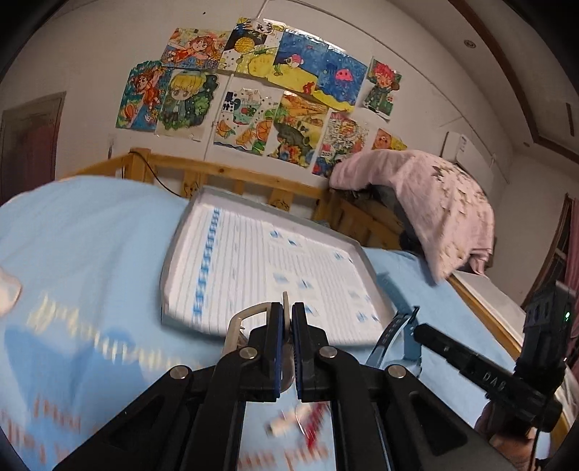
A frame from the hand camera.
- Does point (268,399) or the pink quilt sit farther from the camera?
- The farther one is the pink quilt.
- what depth is point (194,165) at
- Depth: 37.6 in.
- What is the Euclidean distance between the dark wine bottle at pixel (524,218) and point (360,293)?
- I can't find the dark wine bottle in this picture.
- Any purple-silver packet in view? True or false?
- false
- How far away from the viewer does point (276,104) sit?
- It's about 36.5 in away.
